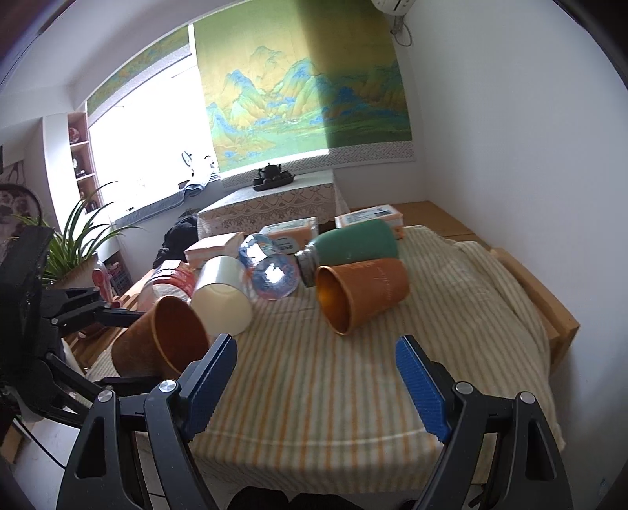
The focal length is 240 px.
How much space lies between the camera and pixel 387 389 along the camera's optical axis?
0.18 metres

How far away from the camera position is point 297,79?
4.226 feet

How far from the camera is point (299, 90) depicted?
1334 millimetres

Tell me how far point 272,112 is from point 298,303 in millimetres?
1644

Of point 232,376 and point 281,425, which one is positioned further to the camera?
point 232,376

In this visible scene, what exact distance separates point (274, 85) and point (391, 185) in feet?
3.76

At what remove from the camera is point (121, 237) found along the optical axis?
1.96m

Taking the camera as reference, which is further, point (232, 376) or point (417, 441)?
point (232, 376)

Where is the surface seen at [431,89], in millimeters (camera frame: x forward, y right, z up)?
(1048, 721, 1131)

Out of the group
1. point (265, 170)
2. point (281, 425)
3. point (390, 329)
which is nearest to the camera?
point (281, 425)

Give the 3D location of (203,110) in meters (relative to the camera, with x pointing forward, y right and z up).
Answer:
(1.395, -0.861, 1.239)

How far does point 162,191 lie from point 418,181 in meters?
2.73

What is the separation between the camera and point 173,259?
141.4 cm

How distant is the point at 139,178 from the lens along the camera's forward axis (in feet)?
7.40

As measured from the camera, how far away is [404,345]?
0.10 meters

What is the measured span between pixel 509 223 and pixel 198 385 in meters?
1.12

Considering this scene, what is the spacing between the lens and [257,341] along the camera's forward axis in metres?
0.26
